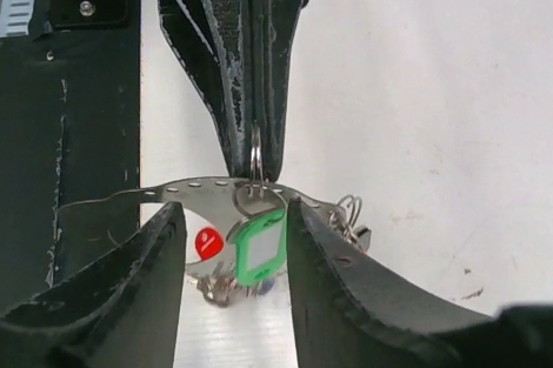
(1) In the approach direction, what's the distance between the fingertips and the green tag?
Solution: Around 5 mm forward.
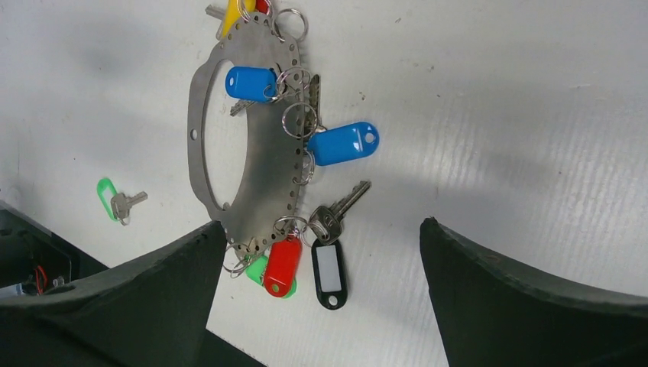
(2) In the approach direction, what's the distance between the fingertips and the silver key located at (327,217)?
Solution: Around 43 mm forward.
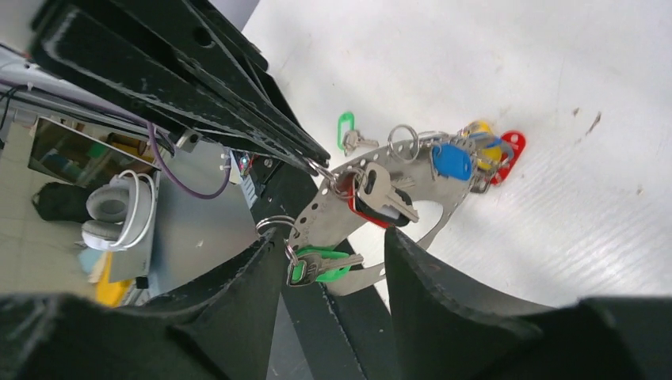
(3) In the approach direction, what's the distance between the fingertips and the silver key located at (379,195)?
Solution: Around 33 mm forward.
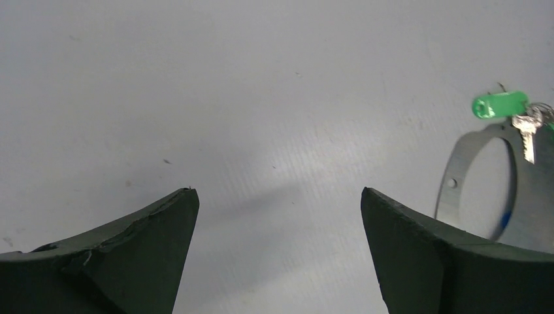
(4) In the approach direction, what's the distance between the fingertips and the green-tagged key?
Solution: Around 136 mm forward.
